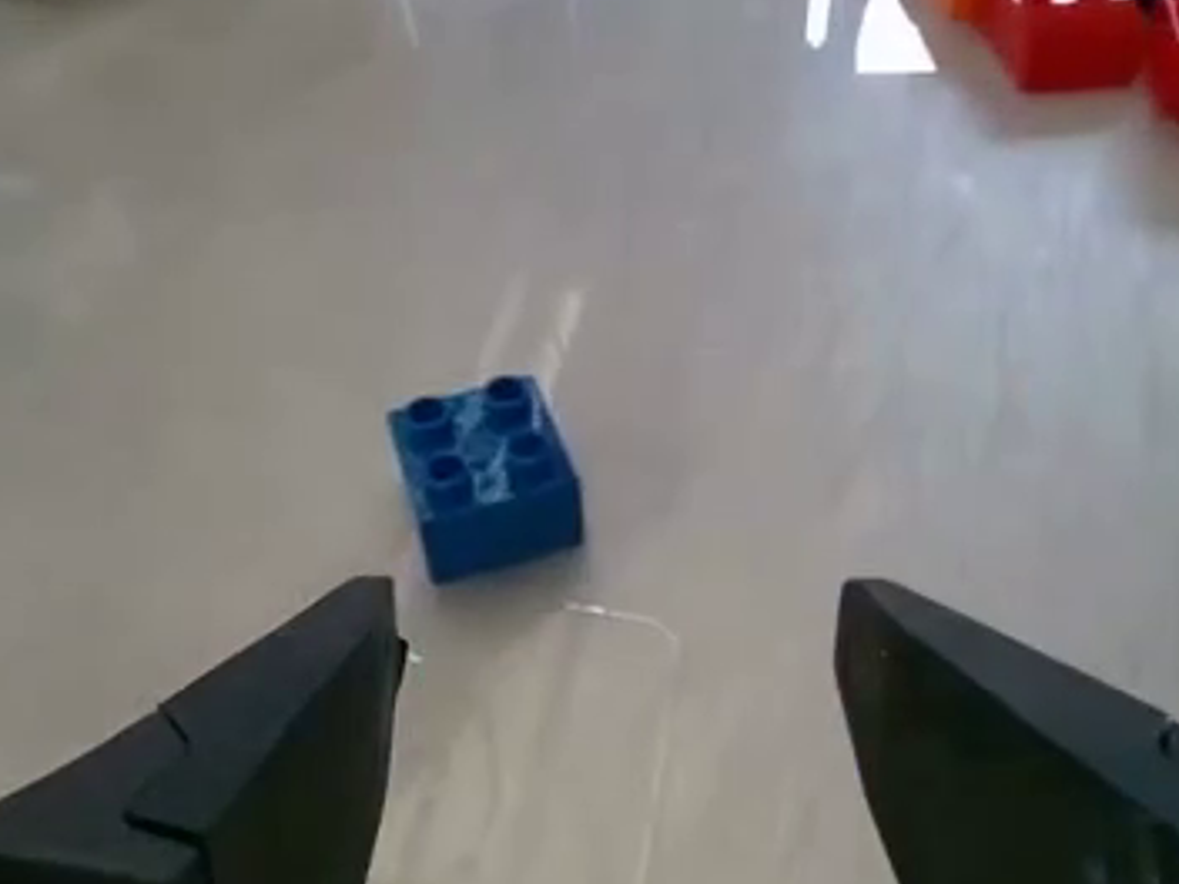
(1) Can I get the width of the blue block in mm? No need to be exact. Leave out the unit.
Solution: 31
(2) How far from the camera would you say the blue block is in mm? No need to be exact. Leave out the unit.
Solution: 205
